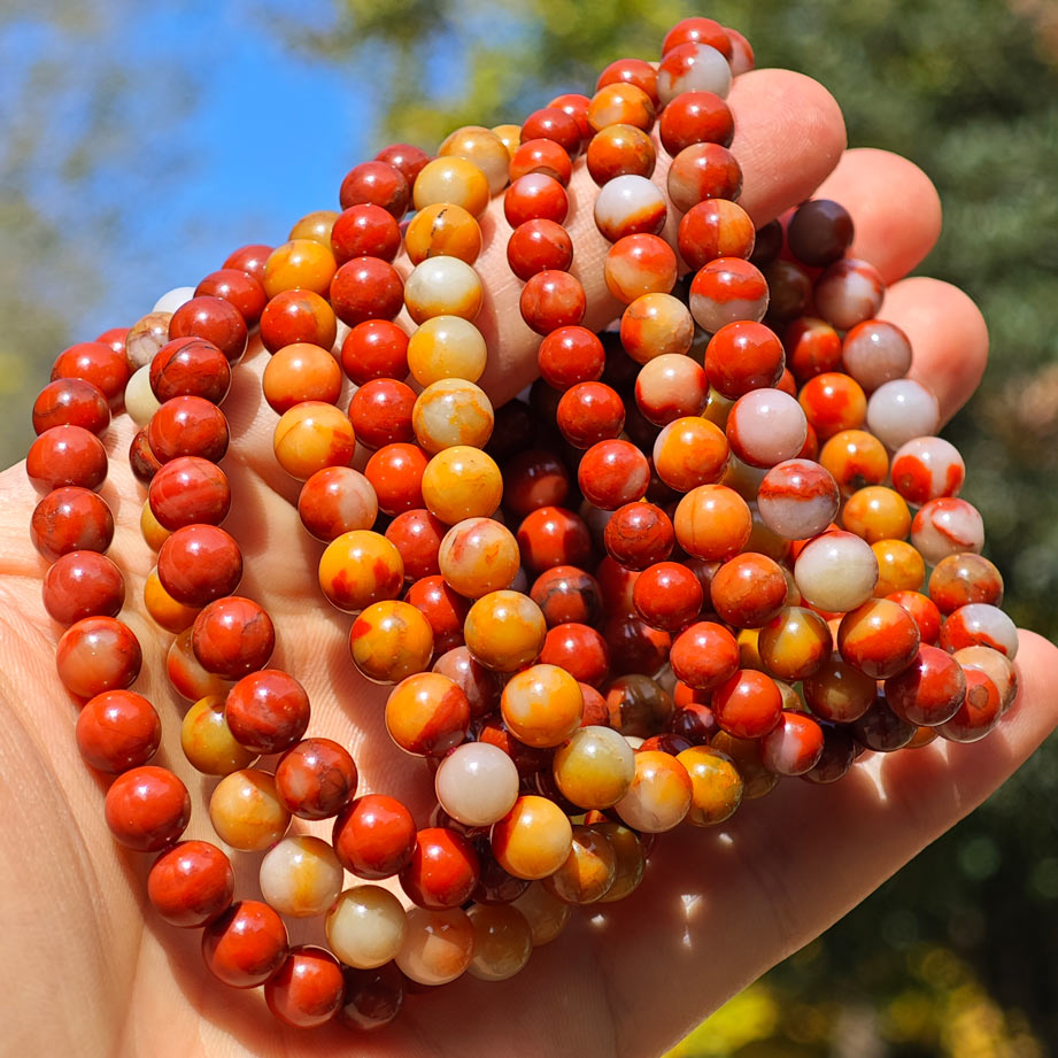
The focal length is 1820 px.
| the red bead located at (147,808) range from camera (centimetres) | 17.0 |
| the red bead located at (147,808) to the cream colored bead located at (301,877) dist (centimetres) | 1.6 |
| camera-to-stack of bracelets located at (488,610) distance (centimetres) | 17.4 |
